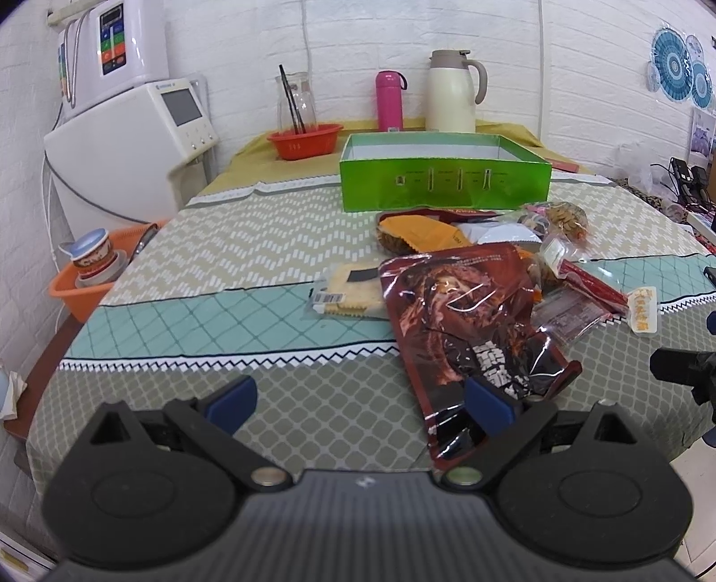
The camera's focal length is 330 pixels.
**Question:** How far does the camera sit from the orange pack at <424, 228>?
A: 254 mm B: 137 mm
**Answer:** A

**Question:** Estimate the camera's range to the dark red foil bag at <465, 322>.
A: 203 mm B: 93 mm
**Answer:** A

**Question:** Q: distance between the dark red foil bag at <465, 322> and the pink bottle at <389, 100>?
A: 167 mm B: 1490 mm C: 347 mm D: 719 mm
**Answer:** D

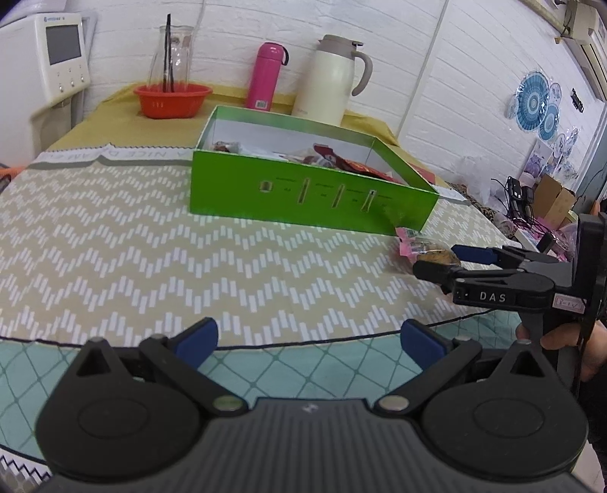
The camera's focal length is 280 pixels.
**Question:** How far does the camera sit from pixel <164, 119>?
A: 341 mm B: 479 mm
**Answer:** B

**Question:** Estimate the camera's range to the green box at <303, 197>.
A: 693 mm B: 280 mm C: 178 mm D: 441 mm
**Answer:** B

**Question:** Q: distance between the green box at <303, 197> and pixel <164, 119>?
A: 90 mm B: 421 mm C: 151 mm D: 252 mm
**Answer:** B

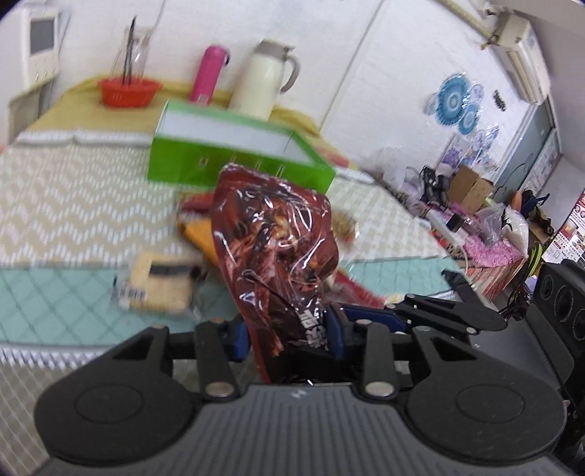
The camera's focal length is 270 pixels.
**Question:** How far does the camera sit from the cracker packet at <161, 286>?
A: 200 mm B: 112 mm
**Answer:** A

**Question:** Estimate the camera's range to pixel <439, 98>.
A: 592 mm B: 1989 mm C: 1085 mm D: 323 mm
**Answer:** C

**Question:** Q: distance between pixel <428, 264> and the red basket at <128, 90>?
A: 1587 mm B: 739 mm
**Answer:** B

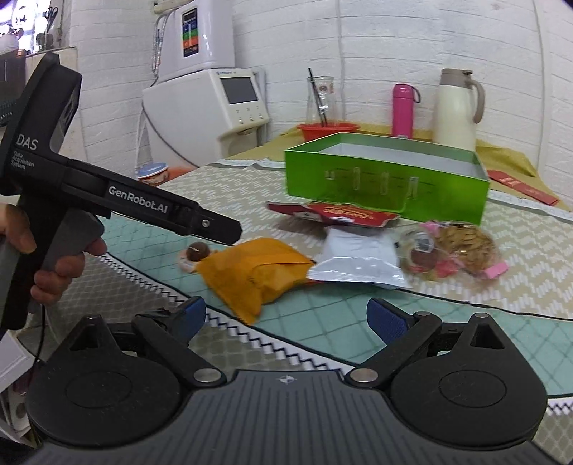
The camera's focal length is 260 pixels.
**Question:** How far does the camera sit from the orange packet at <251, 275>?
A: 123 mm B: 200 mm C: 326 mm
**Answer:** B

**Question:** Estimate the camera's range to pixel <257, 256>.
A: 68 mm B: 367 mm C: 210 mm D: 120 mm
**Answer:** C

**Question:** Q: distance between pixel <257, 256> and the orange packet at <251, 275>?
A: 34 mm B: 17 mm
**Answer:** B

